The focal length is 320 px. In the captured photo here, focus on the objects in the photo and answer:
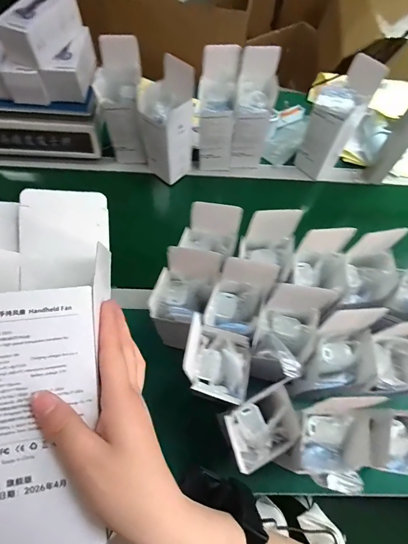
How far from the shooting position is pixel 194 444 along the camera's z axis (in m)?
0.563

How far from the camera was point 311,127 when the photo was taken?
71.5cm

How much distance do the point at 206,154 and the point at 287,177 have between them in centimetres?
21.6

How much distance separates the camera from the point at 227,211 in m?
0.450

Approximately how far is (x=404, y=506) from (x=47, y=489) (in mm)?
1431

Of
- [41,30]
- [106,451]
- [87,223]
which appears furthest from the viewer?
[41,30]

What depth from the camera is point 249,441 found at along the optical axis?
40.0 centimetres

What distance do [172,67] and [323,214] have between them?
586 mm

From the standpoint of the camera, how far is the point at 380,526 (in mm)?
1144

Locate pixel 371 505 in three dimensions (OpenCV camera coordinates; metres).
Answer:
(0.616, 0.859, 1.170)

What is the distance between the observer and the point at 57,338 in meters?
0.202

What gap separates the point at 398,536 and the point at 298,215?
4.338 ft

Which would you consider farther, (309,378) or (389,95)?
(389,95)

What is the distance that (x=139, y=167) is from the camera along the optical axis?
30.70 inches

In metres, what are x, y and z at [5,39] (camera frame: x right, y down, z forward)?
(-0.381, -0.446, 0.612)

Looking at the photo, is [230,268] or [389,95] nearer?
[230,268]

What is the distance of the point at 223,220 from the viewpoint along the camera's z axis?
1.512 feet

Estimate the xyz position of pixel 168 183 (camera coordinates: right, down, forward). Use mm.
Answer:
(-83, -209, 752)

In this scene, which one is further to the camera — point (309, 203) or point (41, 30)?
point (309, 203)

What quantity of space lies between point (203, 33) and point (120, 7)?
0.267 metres

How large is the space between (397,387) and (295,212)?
283 millimetres

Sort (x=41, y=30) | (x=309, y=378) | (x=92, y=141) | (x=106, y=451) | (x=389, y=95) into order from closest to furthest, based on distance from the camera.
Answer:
1. (x=106, y=451)
2. (x=309, y=378)
3. (x=41, y=30)
4. (x=92, y=141)
5. (x=389, y=95)

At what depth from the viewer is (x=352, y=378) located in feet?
1.461
